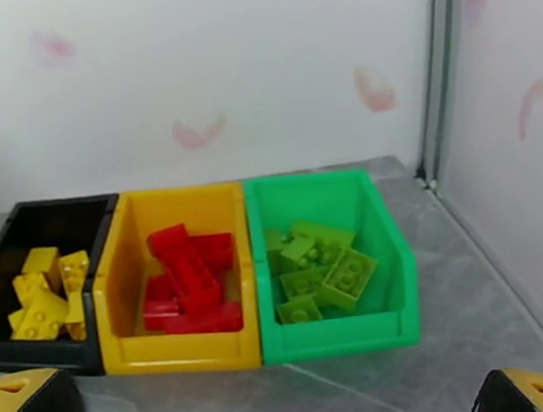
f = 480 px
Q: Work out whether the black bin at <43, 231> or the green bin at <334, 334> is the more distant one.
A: black bin
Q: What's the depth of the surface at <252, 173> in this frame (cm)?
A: 61.2
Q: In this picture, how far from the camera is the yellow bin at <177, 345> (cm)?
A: 33.7
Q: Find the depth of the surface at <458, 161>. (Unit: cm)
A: 58.6
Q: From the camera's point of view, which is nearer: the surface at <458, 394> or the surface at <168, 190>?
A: surface at <458, 394>
